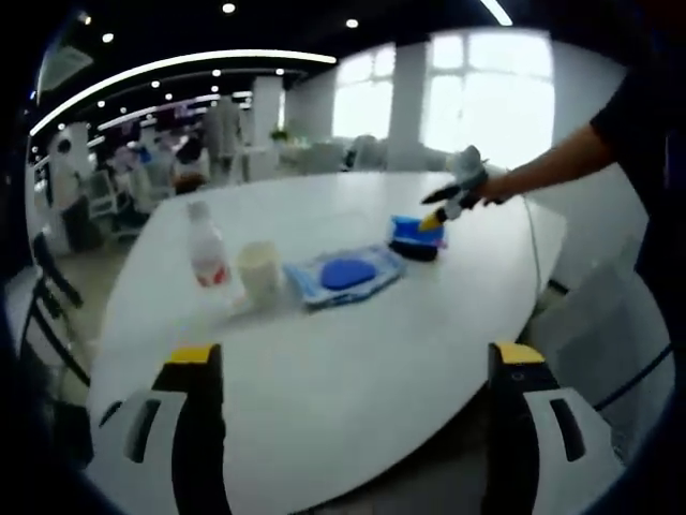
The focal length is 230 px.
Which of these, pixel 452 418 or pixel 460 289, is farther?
pixel 460 289

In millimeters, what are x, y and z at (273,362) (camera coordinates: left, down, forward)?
(95, 134, 244)

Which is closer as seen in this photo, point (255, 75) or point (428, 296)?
point (428, 296)

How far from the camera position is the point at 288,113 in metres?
5.909

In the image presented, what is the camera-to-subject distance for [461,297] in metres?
0.377

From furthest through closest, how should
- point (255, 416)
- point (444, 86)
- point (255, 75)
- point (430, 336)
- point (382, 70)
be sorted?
1. point (255, 75)
2. point (382, 70)
3. point (444, 86)
4. point (430, 336)
5. point (255, 416)

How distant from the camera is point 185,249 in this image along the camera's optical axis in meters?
0.443

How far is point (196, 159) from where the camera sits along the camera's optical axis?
186.2 centimetres

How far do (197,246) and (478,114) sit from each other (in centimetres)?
288.1

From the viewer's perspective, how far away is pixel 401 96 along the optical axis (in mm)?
2761

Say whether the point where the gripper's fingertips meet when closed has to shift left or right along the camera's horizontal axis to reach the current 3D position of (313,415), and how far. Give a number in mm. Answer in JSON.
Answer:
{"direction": "left", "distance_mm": 37}

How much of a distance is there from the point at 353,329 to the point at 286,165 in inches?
161.15

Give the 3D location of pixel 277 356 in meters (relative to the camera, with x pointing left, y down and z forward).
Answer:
(0.093, 0.129, 0.252)

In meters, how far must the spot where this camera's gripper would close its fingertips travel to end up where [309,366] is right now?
0.156

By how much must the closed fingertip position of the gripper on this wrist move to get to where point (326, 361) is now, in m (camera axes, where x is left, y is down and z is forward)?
(0.029, 0.082, 0.131)

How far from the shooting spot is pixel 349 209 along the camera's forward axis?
73.4 cm

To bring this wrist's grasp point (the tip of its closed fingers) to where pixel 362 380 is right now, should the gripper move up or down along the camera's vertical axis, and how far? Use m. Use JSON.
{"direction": "down", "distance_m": 0.097}

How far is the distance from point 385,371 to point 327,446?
0.383ft

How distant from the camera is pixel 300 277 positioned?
0.368 m

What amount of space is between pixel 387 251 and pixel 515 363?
38.3cm

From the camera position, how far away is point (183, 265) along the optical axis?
0.390m

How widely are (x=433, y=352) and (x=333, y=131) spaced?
16.164 ft

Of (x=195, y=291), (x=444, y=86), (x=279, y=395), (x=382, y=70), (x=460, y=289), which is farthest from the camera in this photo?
(x=382, y=70)

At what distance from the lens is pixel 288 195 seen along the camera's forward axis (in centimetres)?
83.5

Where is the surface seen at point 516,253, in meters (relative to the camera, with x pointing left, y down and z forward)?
(-0.492, 0.004, 0.557)

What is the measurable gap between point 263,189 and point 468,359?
94.2 centimetres

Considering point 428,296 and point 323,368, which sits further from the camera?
point 428,296
